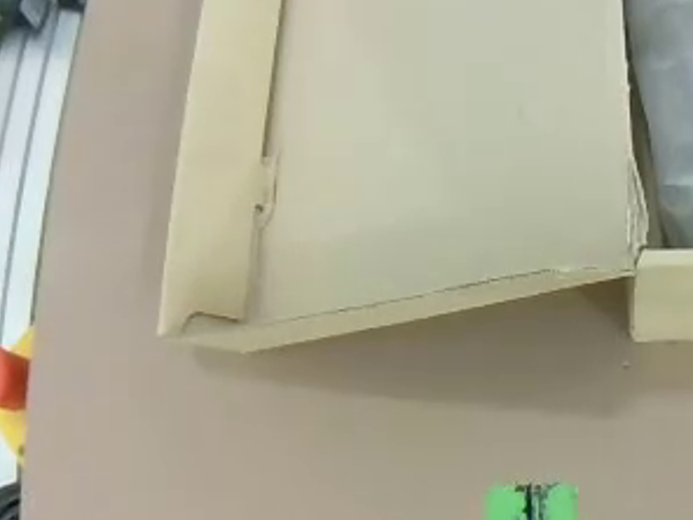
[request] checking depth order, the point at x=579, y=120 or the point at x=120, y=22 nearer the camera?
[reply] The point at x=579, y=120
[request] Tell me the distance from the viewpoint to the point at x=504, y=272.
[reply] 27.4 cm
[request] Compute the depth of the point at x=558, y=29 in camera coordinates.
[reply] 27.7 cm
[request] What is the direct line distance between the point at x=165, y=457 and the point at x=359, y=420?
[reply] 10.1 cm
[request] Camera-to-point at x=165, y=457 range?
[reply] 39.9 cm
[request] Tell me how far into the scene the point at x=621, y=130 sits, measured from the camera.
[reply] 24.8 cm
